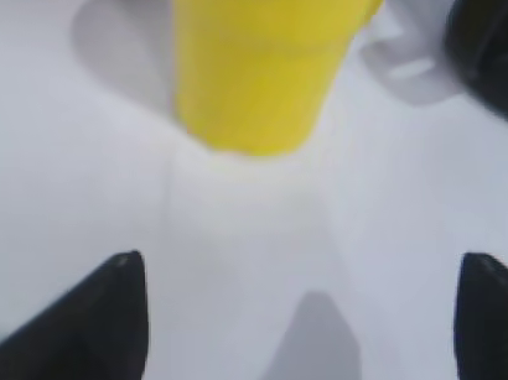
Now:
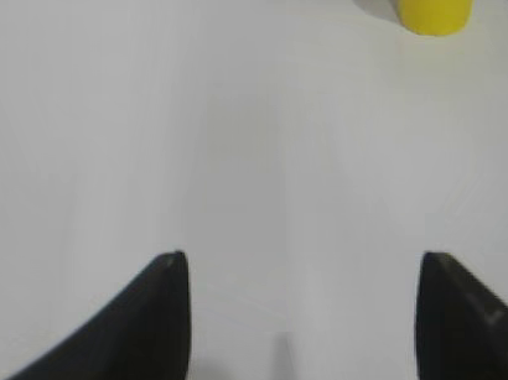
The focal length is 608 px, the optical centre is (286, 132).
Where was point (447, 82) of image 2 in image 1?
[278, 293]
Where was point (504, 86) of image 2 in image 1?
[404, 308]
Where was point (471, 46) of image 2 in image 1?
[325, 191]
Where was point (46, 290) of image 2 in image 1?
out of view
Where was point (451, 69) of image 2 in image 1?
[286, 255]
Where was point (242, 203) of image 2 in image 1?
out of view
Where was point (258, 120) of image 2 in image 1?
out of view
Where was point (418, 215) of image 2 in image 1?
out of view
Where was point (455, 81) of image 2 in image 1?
[295, 289]
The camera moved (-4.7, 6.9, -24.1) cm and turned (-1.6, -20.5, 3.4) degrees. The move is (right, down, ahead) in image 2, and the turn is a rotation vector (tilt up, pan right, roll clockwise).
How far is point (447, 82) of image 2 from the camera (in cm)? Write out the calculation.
Match in image 1: (278, 293)
Lens distortion: small
Corrected for the turn = (278, 293) rotated by (1.6, 20.5, -3.4) degrees = (513, 278)
Shift in y = 278 - 82 = 196 px
Pixels from centre = 278 - 132 = 146 px
Depth = (focal length × move down - pixels from centre × move ahead) / shift = (608 × 6.9 - 146 × (-24.1)) / 196 = (4195.2 - (-3518.6)) / 196 = 7713.8 / 196 = 39.4 cm
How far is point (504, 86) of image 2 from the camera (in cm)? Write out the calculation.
Match in image 1: (404, 308)
Lens distortion: small
Corrected for the turn = (404, 308) rotated by (1.6, 20.5, -3.4) degrees = (668, 300)
Shift in y = 300 - 86 = 214 px
Pixels from centre = 300 - 132 = 168 px
Depth = (focal length × move down - pixels from centre × move ahead) / shift = (608 × 6.9 - 168 × (-24.1)) / 214 = (4195.2 - (-4048.8)) / 214 = 8244 / 214 = 38.5 cm
